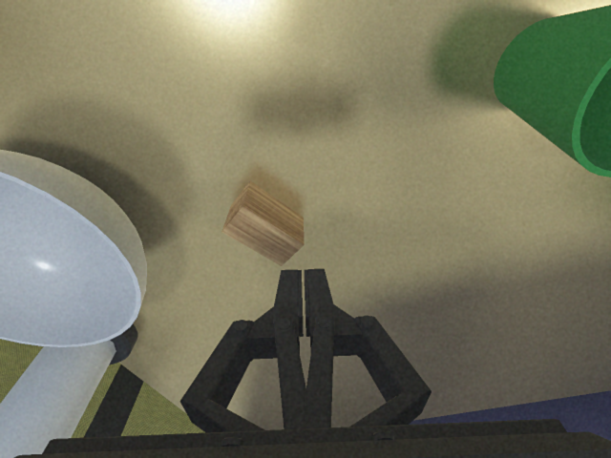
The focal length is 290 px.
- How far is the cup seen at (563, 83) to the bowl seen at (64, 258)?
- roughly 35.9 centimetres
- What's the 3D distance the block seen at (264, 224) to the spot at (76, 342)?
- roughly 18.4 centimetres
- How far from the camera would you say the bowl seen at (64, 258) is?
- roughly 25.5 centimetres
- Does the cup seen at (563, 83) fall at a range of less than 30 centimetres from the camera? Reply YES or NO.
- YES
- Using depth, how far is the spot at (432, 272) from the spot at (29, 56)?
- roughly 34.2 centimetres
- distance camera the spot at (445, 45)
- roughly 17.3 centimetres
